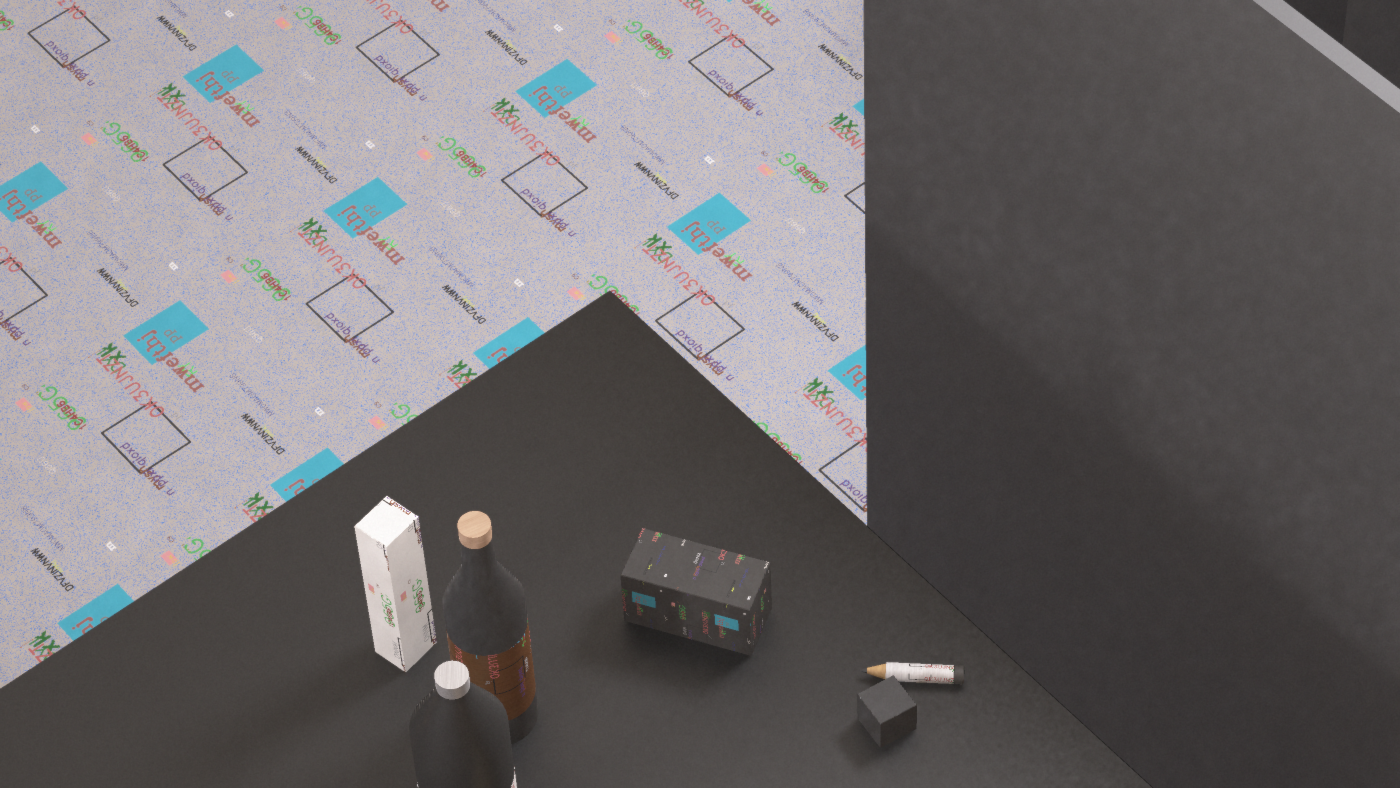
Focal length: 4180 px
Query: Tell me the distance between the camera and the box at [696, 591]. Give it in m. No need to be exact. Just the number.
Result: 4.0
Query: Camera distance of pixel [380, 577]? Give it in m. No need to be exact. Just the number.
Result: 3.9
Query: The marker at [919, 672] is how far from the camera? Give it in m. No need to be exact. Just the number.
Result: 4.0
Query: Distance of pixel [646, 207] from the lens? Give it in m. No need to be exact. Just the number.
Result: 5.4
Query: Report the depth value at the cube at [886, 711]. Give it in m. No need to be exact. Just the number.
Result: 3.9
